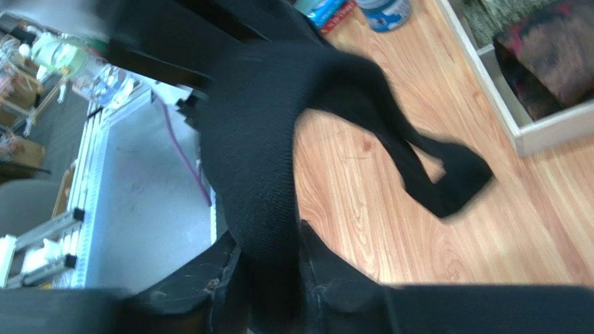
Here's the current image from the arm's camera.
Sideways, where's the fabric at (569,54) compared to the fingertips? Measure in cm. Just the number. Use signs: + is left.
-25.7
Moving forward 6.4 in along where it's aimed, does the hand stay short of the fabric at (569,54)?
yes
